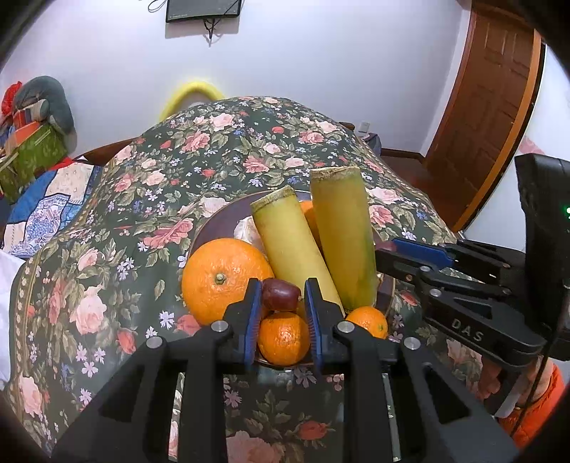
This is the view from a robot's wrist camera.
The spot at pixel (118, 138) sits 1022 mm from the camera.
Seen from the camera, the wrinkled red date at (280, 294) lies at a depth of 123 mm.
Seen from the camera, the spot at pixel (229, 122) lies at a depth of 429 mm.
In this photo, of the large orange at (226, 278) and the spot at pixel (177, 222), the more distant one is the spot at pixel (177, 222).
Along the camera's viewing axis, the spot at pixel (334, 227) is 137 mm out.
